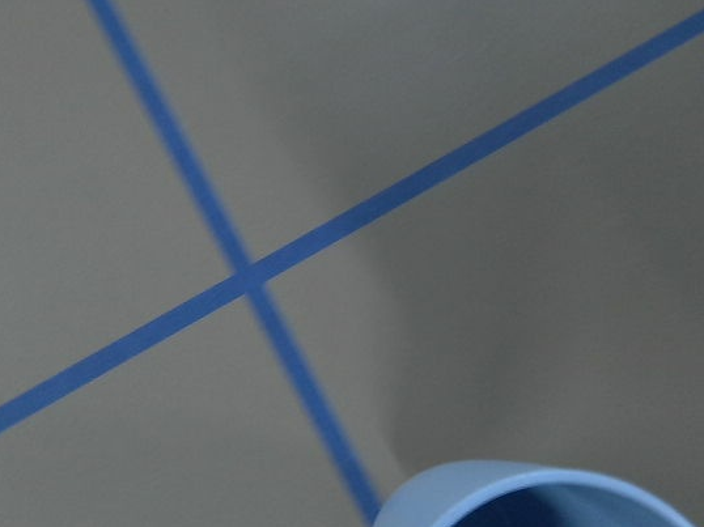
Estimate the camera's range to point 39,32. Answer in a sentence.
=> The depth at point 39,32 is 11.1 inches.
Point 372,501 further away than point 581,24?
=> no
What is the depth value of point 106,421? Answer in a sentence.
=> The z-distance from the camera to point 106,421 is 10.2 inches.
